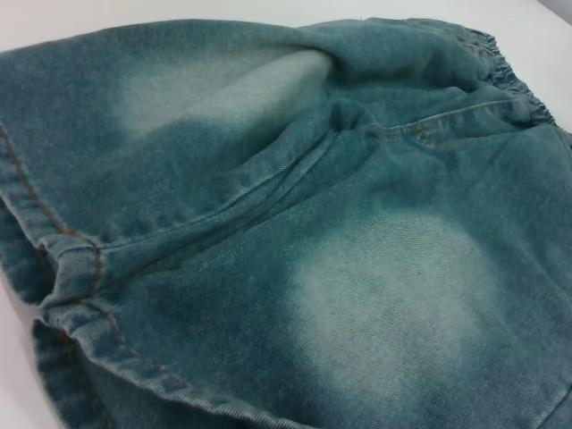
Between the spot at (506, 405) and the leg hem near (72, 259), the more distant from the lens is the spot at (506, 405).
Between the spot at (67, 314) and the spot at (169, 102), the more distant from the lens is the spot at (169, 102).
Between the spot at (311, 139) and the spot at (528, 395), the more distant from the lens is the spot at (311, 139).
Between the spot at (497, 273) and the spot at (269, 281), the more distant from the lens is the spot at (497, 273).
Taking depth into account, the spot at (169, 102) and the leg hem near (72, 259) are 16.2cm apart.
